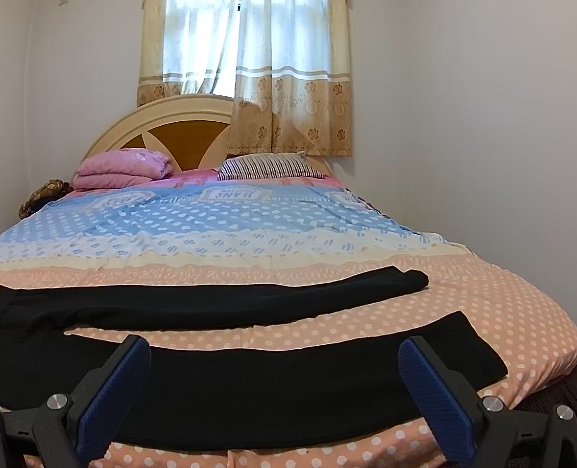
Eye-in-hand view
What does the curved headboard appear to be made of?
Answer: It appears to be made of wood.
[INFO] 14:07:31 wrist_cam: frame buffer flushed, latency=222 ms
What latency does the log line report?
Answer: 222 ms
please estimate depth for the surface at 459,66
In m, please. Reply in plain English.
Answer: From the viewpoint of this photo, the surface at 459,66 is 1.3m away.
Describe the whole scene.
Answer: A bedroom with plain pale walls holds a large bed covered in blue, white and peach bedding, with pillows near a rounded headboard. A window behind it is hung with patterned curtains. A black garment lies spread across the near part of the bed, and two dark gripper fingers reach in from the bottom of the view.
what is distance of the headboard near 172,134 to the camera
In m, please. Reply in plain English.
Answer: From the lens, the headboard near 172,134 is about 1.9m away.
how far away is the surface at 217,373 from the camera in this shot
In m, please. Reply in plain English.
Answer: In this image, the depth of the surface at 217,373 is roughly 0.3m.
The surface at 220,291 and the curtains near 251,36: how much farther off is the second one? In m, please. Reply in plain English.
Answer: The camera's distance to the curtains near 251,36 is greater than its distance to the surface at 220,291 by 1.2m.
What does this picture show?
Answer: It shows a black garment laid out on a bed with a colourful polka-dot cover, with two gripper fingers in the foreground.
